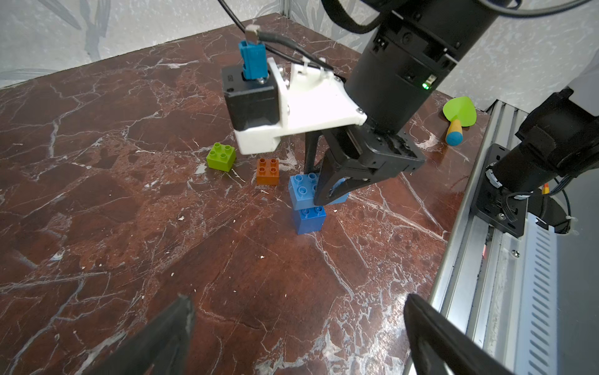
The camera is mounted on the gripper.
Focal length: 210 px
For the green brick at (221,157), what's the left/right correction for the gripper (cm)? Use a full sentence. Centering the tool tip on the green brick at (221,157) calls for a sideways translation of 11.1 centimeters to the left.
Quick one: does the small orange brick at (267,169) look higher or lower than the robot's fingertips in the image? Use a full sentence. In the image, the small orange brick at (267,169) appears higher than the robot's fingertips.
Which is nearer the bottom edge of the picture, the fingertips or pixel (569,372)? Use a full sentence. Pixel (569,372) is nearer the bottom of the picture than the fingertips.
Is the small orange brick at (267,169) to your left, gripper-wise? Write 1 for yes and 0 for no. 1
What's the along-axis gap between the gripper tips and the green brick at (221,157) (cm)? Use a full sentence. The axial distance from the jaws to the green brick at (221,157) is 22.5 centimeters.
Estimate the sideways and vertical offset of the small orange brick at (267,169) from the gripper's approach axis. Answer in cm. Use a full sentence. In the end effector's frame, pointing the fingers straight at the small orange brick at (267,169) calls for a shift of 4.6 centimeters to the left and 3.0 centimeters down.
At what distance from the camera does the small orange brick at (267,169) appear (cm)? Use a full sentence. The camera is separated from the small orange brick at (267,169) by 30.6 centimeters.
